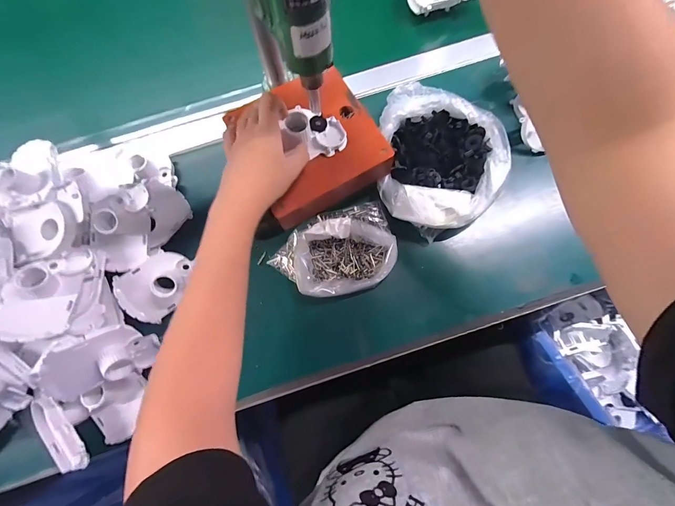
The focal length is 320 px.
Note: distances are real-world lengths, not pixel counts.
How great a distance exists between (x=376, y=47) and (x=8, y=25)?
1.21 m

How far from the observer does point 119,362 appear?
32.1 cm

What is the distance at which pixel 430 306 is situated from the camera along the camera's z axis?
0.41 metres

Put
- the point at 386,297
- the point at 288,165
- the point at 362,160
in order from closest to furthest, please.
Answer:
the point at 288,165, the point at 362,160, the point at 386,297

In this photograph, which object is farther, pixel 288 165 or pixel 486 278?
pixel 486 278

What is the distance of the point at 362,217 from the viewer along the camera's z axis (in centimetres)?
39.8

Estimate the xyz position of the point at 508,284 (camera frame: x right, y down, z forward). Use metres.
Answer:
(0.205, 0.038, 0.381)

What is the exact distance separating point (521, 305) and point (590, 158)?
0.22m

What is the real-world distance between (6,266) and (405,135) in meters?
0.46

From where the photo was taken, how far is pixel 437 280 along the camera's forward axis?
41.3cm

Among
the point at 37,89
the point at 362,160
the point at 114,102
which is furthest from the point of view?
the point at 114,102

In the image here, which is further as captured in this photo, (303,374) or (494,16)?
(303,374)

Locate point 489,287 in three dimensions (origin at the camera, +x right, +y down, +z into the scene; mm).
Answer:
(187, 43, 390)

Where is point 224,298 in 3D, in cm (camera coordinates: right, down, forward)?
(-10.2, 4.1, 28.7)

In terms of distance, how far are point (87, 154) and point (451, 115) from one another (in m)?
0.48

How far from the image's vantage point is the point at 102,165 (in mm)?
425

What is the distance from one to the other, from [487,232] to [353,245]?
0.566 feet

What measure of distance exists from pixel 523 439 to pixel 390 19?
577mm

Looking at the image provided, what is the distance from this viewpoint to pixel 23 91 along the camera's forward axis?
1.07 metres

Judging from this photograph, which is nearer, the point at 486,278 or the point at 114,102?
the point at 486,278

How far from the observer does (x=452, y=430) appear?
0.30 meters

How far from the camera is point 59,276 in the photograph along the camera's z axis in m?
0.33

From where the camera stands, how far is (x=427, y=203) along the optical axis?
1.228ft
